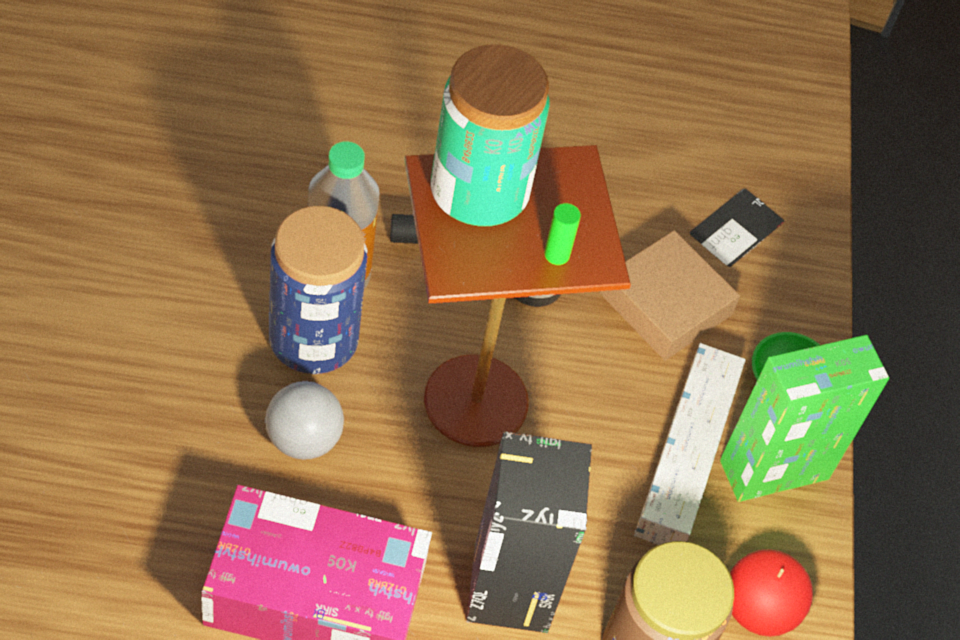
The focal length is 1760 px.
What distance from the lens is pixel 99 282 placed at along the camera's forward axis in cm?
160.7

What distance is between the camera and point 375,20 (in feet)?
5.966

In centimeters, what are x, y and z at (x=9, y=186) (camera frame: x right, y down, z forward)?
(-44.1, -12.5, 165.3)

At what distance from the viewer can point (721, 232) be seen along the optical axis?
1.718 m

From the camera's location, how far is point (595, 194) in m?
1.372

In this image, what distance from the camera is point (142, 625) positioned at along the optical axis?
143.2 centimetres

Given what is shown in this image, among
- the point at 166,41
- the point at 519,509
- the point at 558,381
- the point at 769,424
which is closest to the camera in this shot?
the point at 519,509

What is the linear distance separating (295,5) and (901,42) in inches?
53.56

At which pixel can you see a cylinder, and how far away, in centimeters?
(562, 233), 129.8 centimeters

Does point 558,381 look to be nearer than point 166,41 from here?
Yes

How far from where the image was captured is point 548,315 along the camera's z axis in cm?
164.3

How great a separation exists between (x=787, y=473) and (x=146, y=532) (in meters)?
0.552

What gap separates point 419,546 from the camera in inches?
56.03

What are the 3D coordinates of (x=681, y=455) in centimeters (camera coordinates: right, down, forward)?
(17.5, 11.8, 153.4)

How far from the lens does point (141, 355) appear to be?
1570 mm

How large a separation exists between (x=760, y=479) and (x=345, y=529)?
368 mm

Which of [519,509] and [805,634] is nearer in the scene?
[519,509]

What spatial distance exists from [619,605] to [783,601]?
0.483 ft
